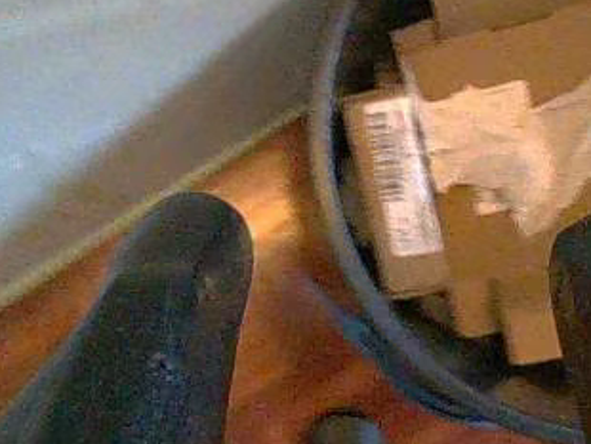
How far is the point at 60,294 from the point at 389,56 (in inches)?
12.37

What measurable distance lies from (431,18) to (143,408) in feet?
1.431

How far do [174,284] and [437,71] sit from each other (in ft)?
1.393

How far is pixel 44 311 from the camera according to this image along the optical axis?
0.603 metres

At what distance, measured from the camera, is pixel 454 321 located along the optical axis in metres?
0.473

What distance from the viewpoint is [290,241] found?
1.997 feet

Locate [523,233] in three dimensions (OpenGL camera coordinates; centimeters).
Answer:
(14.2, -0.7, -47.2)

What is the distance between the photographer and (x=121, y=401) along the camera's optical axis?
64 millimetres

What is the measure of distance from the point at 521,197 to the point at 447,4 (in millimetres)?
127

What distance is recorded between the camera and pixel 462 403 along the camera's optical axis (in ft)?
1.123

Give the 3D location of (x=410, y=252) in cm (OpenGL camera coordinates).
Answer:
(6.9, -1.8, -45.7)

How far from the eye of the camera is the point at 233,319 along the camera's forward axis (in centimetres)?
9.6

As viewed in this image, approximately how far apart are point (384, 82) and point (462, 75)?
0.052 m

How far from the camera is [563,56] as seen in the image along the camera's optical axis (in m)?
0.470

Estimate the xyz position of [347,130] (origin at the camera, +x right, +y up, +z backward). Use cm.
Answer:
(3.1, 5.3, -45.1)

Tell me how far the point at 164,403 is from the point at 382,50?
16.48 inches

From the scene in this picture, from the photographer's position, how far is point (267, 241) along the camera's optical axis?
1.995ft

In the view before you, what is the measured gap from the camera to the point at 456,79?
480mm
